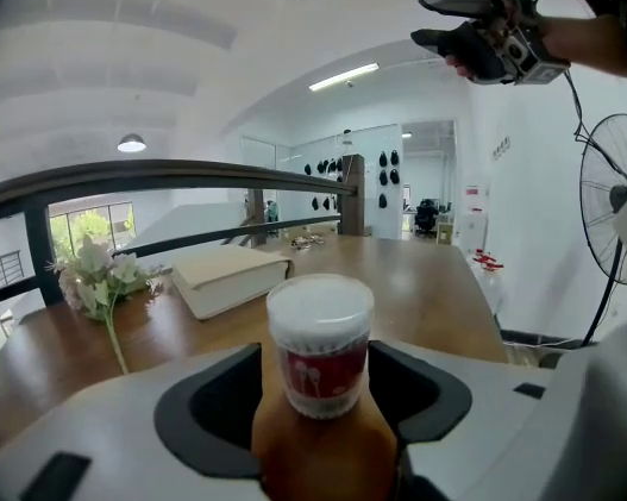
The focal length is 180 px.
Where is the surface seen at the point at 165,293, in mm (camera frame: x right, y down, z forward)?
(-264, 75, 264)

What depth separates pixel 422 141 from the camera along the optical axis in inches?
168.88

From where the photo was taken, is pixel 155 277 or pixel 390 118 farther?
pixel 390 118

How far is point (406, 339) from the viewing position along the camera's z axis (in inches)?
5.84

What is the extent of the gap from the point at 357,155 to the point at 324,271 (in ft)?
4.127

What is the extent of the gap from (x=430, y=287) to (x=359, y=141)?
11.533ft

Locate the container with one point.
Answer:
[320, 336]

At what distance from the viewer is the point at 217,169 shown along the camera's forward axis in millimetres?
509

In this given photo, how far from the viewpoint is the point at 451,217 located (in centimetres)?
445.3

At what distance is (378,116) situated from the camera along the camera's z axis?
264.1cm

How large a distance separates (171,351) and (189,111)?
15.490 feet

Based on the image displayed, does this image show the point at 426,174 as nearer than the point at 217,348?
No

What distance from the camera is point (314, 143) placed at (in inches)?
138.62

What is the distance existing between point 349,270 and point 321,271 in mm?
54

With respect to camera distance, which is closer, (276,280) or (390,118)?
(276,280)

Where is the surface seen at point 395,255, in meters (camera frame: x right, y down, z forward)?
(0.209, 0.011, 0.434)

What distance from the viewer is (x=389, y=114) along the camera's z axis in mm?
2537

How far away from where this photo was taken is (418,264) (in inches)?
13.98
